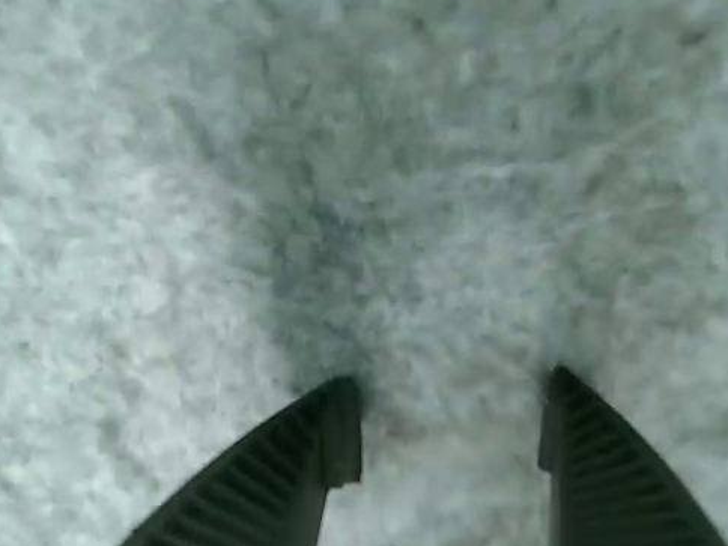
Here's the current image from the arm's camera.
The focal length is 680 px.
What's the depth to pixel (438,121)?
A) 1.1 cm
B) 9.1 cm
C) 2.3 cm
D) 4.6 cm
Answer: B
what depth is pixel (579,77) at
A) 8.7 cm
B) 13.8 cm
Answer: A
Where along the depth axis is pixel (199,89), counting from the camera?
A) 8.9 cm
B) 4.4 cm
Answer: A
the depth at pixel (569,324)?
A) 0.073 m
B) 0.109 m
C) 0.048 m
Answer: B
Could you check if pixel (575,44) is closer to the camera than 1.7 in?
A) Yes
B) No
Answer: B
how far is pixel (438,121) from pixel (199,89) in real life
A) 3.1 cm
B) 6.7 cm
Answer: A
